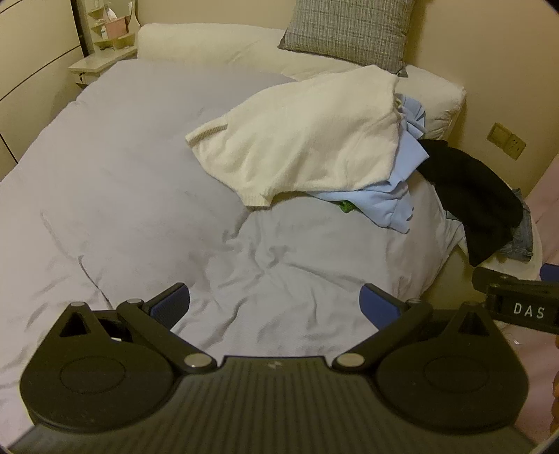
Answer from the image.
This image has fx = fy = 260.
Question: what depth is the point at [284, 90] at
No need to be exact. Tell me briefly.
Answer: I'd estimate 66 centimetres.

Question: please estimate depth for the point at [450, 171]
No need to be exact. Tell me briefly.
Answer: Around 59 centimetres.

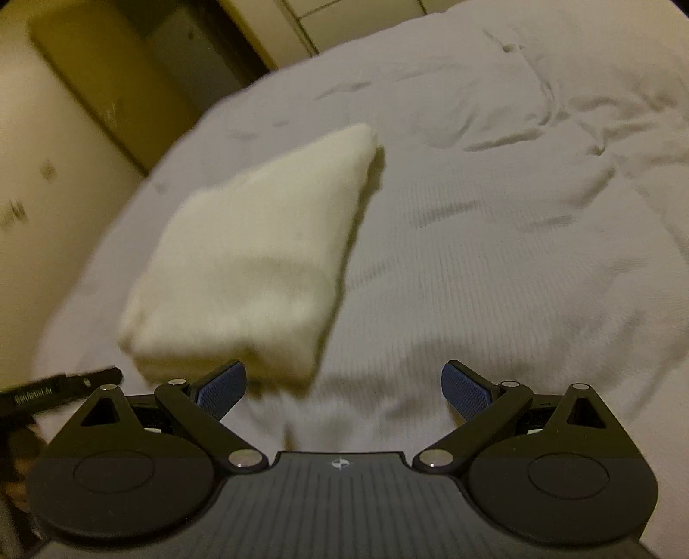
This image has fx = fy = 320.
Question: what depth is the point at [603, 348] at
No need to be exact. Tell me briefly.
Answer: I'd estimate 13 centimetres.

Question: please estimate depth for the point at [465, 448]
No need to be exact. Tell me briefly.
Answer: Around 6 centimetres.

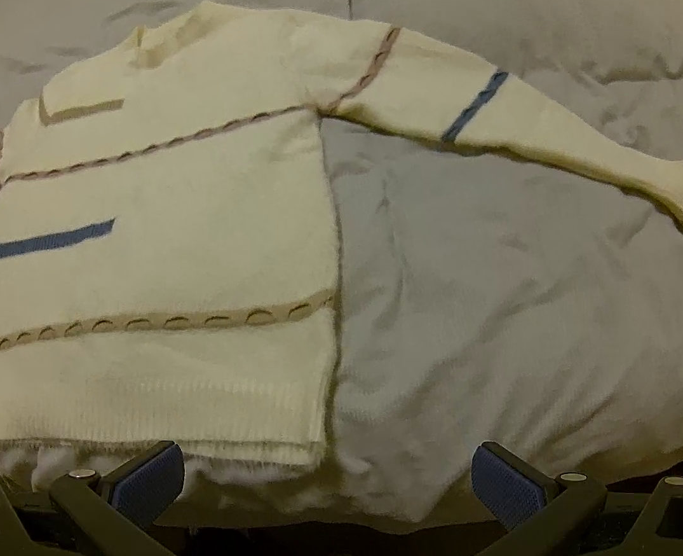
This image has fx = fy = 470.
Question: what depth is the point at [445, 341] at
No need to be exact. Tell me briefly.
Answer: I'd estimate 36 centimetres.

Question: please estimate depth for the point at [620, 110]
No need to be exact. Tell me briefly.
Answer: Around 44 centimetres.

